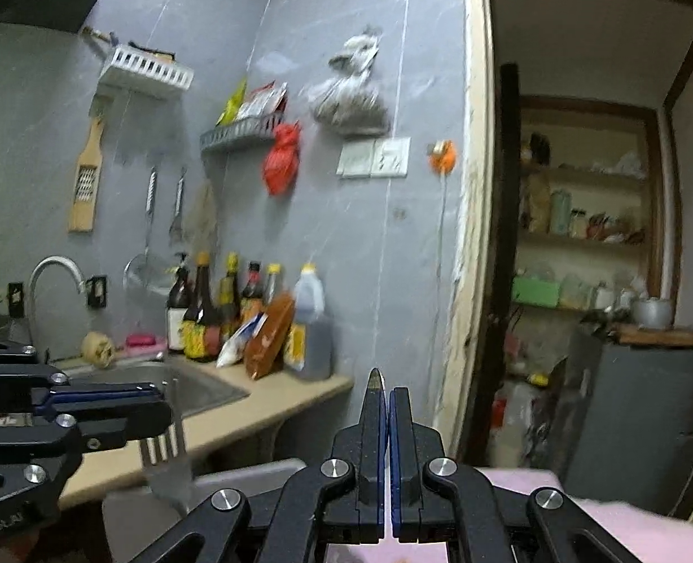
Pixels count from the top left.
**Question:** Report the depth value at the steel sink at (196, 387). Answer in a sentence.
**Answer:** The distance from the camera to the steel sink at (196, 387) is 67.6cm.

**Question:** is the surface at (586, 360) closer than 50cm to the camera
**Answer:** Nope

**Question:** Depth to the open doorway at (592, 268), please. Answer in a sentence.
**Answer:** From the viewpoint of this photo, the open doorway at (592, 268) is 157.1cm away.

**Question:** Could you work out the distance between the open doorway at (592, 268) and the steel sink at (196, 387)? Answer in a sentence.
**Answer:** The open doorway at (592, 268) and the steel sink at (196, 387) sit about 191.9cm from each other.

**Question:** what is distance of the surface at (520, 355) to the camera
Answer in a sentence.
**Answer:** The surface at (520, 355) appears at a camera distance of 173.3cm.

